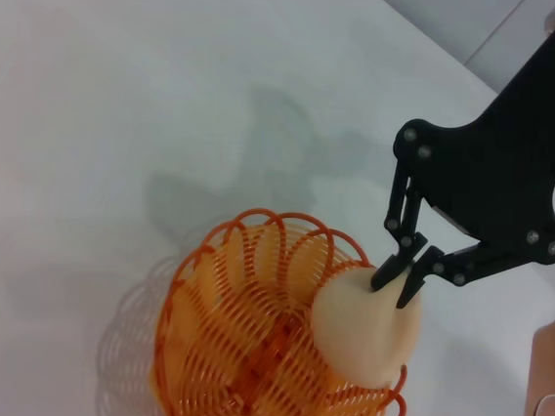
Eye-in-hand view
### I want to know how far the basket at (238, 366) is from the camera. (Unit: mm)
323 millimetres.

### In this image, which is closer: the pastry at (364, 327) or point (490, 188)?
Point (490, 188).

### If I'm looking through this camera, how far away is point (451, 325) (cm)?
44.6 centimetres.

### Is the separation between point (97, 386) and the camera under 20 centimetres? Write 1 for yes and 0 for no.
0

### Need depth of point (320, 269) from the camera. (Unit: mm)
380 millimetres.

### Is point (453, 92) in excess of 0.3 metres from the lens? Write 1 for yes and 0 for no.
1

